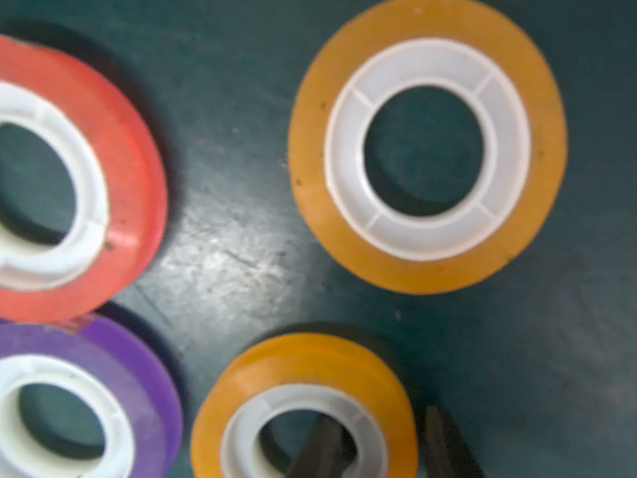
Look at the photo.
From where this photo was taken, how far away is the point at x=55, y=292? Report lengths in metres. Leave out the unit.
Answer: 0.092
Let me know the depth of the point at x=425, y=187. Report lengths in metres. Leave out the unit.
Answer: 0.082
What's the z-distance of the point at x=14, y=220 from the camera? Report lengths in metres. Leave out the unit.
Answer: 0.097
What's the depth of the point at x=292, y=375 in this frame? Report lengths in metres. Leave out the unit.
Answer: 0.086
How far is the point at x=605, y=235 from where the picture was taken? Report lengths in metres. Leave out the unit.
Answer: 0.078
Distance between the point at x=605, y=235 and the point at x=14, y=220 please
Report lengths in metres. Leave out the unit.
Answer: 0.137
